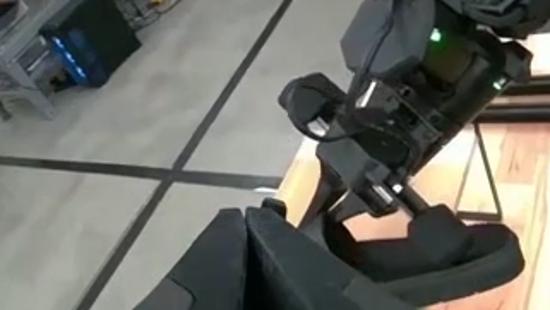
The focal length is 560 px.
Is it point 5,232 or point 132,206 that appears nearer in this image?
point 132,206

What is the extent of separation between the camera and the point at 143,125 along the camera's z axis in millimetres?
2885

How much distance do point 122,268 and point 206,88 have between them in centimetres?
110.7

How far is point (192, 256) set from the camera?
79 mm

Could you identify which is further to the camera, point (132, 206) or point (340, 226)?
point (132, 206)

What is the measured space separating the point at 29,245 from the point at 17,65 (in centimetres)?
127.6

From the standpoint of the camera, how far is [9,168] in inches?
125.06

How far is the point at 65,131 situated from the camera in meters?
3.215

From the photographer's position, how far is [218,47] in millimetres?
3165

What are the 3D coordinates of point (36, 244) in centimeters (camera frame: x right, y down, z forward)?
(-112.9, 42.6, 251.7)

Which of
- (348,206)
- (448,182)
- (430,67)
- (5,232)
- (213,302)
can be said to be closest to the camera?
(213,302)

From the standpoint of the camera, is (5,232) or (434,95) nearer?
(434,95)

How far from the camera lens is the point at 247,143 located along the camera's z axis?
2413mm

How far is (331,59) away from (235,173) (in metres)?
0.740

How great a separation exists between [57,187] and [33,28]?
1.115 m

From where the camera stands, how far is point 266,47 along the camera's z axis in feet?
9.638

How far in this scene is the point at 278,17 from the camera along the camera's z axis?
3102mm

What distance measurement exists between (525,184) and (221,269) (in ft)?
2.342

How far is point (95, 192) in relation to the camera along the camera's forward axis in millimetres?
2626

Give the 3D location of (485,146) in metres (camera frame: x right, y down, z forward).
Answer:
(0.277, -0.012, 0.785)

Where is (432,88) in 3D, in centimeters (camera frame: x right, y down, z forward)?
(11.2, -4.9, 42.1)

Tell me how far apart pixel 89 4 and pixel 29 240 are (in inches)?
61.27

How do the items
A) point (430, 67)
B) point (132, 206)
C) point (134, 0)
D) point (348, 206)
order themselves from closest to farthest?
point (430, 67) < point (348, 206) < point (132, 206) < point (134, 0)
